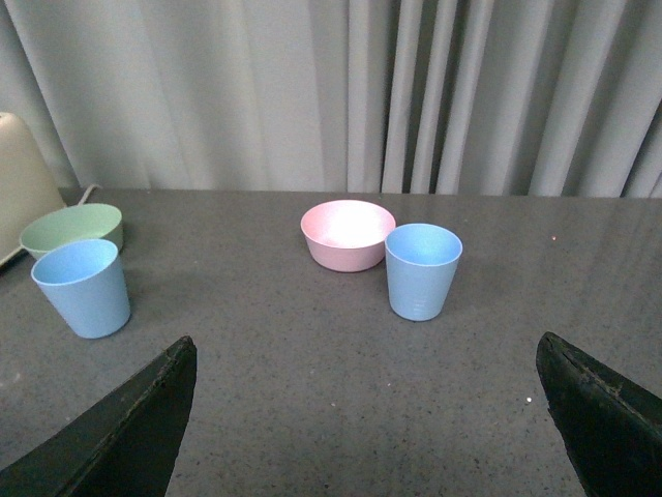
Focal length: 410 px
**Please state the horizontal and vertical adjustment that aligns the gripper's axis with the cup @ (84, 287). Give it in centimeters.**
left 24.1 centimeters and down 15.0 centimeters

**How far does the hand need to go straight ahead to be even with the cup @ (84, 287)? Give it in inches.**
approximately 9.4 inches

